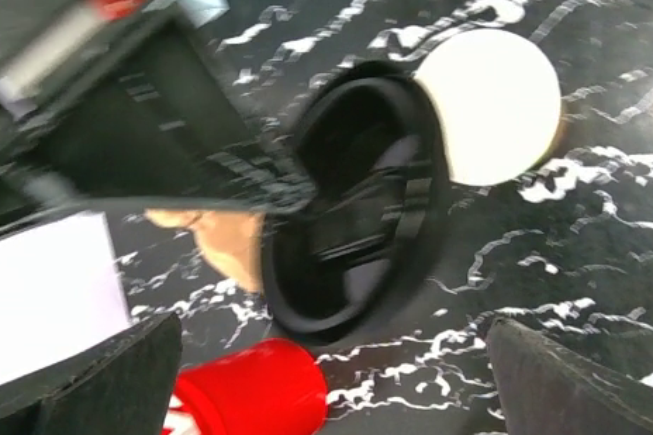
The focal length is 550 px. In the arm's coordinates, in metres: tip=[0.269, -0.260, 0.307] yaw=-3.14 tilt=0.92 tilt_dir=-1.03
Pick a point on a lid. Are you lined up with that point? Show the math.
Lid: at (344, 262)
Spot straight below the gripper: (341, 330)
Gap right in the picture: about -0.017 m
Gap up in the picture: about 0.015 m
Picture right, in the arm's axes = (cos(yaw), sin(yaw)) = (cos(-3.14), sin(-3.14)) = (-1.000, -0.002)
Picture up, in the arm's axes = (-sin(yaw), cos(yaw)) = (0.002, -1.000)
Move = gap right * picture right + gap up * picture up = -0.017 * (-1.000, -0.002) + 0.015 * (0.002, -1.000) = (0.017, -0.015) m
New position = tip + move = (0.269, -0.260) + (0.017, -0.015) = (0.286, -0.275) m
Distance to move = sqrt(0.017^2 + (-0.015)^2) = 0.023 m
Lined up (within 0.02 m)? 0.023 >= 0.02, so no
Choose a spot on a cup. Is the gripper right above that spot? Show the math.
Cup: at (244, 407)
Spot straight below the gripper: (341, 330)
Gap right in the picture: about -0.217 m
Gap up in the picture: about -0.132 m
Picture right, in the arm's axes = (cos(yaw), sin(yaw)) = (cos(-3.14), sin(-3.14)) = (-1.000, -0.002)
Picture up, in the arm's axes = (-sin(yaw), cos(yaw)) = (0.002, -1.000)
Move = gap right * picture right + gap up * picture up = -0.217 * (-1.000, -0.002) + (-0.132) * (0.002, -1.000) = (0.217, 0.132) m
New position = tip + move = (0.269, -0.260) + (0.217, 0.132) = (0.486, -0.128) m
Distance to move = sqrt(0.217^2 + 0.132^2) = 0.254 m
Lined up (within 0.02 m)? 0.254 >= 0.02, so no
